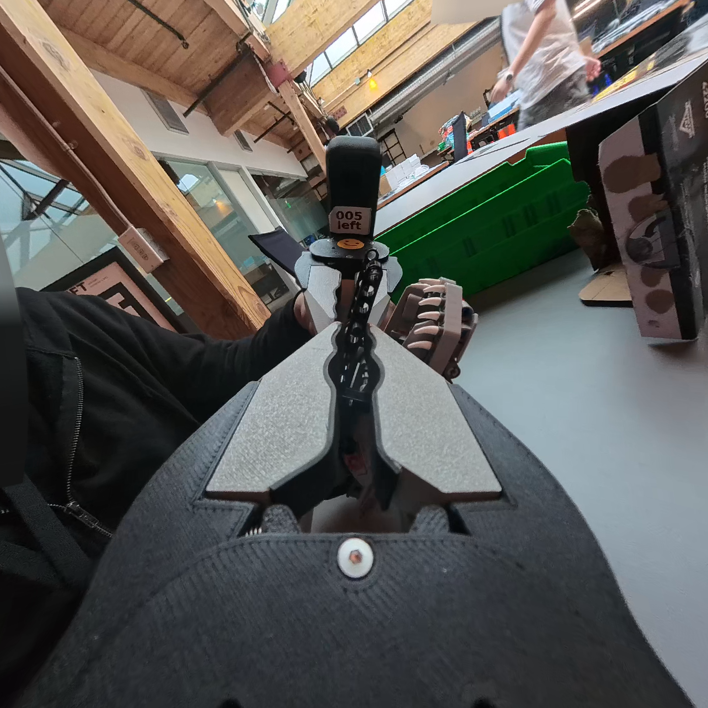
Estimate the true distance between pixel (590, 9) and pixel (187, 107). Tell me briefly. Roughly 555 centimeters in a straight line.
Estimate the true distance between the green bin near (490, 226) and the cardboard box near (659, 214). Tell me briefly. Roughly 20 centimeters in a straight line.
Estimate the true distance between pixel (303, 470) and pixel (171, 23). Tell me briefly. Roughly 515 centimeters in a straight line.
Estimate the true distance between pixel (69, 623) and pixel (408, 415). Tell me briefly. Roughly 34 centimeters in a straight line.
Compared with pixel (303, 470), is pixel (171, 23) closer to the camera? No.
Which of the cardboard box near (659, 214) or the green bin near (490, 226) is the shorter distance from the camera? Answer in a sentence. It's the cardboard box.
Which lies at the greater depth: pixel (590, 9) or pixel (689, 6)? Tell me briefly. Looks like pixel (590, 9).
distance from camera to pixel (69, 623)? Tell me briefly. 23 centimeters or so.
